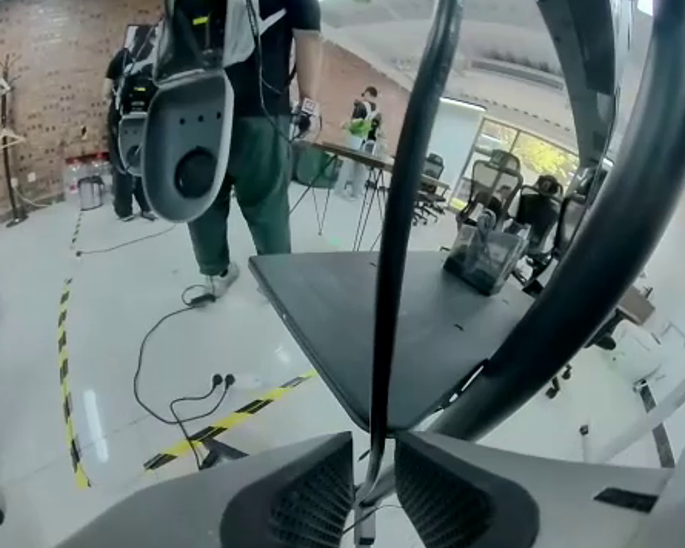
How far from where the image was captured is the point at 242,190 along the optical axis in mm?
924

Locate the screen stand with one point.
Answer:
[613, 247]

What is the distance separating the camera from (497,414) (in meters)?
0.159

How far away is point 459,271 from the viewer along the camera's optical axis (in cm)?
37.2

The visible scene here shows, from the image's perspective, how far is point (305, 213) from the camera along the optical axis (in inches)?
100.31

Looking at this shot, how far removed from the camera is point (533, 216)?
1864 millimetres

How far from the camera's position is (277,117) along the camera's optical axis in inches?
32.18

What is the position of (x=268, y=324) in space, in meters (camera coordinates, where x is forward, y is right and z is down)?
(1.037, -0.341, 0.222)

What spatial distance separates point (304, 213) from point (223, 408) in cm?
216.8

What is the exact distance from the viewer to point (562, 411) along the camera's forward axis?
84.2cm

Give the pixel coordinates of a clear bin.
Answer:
[484,250]

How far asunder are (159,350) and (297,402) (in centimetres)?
60.6

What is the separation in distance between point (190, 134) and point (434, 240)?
2799mm

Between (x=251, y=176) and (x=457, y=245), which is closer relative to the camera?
(x=457, y=245)

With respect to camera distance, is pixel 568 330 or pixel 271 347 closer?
pixel 568 330

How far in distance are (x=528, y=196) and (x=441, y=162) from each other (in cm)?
251.8

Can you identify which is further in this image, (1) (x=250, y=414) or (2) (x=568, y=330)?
(1) (x=250, y=414)

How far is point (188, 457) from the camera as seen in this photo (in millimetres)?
497

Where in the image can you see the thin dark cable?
(384, 308)

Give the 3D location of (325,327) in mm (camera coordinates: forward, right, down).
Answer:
(184, -14, 42)
